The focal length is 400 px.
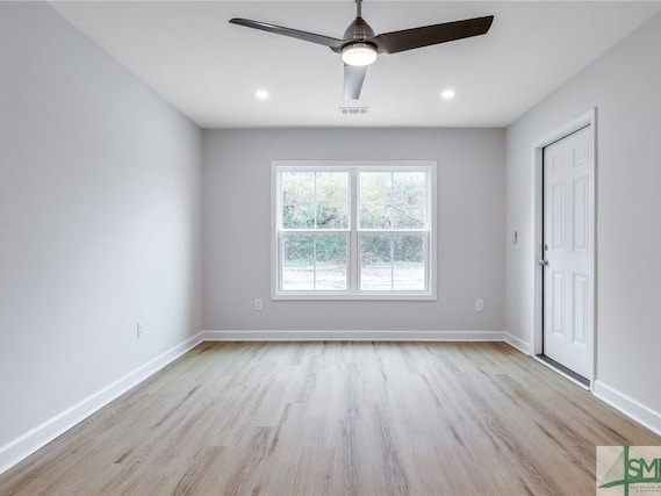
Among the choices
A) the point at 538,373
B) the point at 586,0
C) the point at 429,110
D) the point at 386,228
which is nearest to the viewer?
the point at 586,0

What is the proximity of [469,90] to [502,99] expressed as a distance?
16.9 inches

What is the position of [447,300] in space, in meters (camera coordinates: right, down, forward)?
(1.37, 0.61, 4.66)

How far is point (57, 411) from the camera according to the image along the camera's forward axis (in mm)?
2407

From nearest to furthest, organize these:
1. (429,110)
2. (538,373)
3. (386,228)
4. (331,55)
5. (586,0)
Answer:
(586,0) < (331,55) < (538,373) < (429,110) < (386,228)

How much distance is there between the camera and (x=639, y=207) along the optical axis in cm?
246

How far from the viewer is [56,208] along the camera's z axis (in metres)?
2.40

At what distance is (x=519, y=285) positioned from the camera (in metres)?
4.24

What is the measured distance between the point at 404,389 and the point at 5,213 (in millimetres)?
2687

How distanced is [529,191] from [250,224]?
3.04 m

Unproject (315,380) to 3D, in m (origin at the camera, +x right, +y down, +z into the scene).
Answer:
(-0.12, 1.07, 3.28)

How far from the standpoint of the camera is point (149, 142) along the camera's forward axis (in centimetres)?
352

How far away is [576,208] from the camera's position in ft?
10.8

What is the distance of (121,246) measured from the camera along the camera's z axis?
10.1 feet

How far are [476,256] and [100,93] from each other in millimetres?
3929

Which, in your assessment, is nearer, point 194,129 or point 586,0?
point 586,0

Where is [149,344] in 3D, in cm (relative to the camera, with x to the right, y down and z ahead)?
(-155, 83, 352)

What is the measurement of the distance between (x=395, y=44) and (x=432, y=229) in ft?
8.96

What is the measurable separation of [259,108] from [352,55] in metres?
2.05

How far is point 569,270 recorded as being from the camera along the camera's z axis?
3.41 metres

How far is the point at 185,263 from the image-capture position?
14.0 feet

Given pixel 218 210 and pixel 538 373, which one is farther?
pixel 218 210

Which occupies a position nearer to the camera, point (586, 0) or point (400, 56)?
point (586, 0)
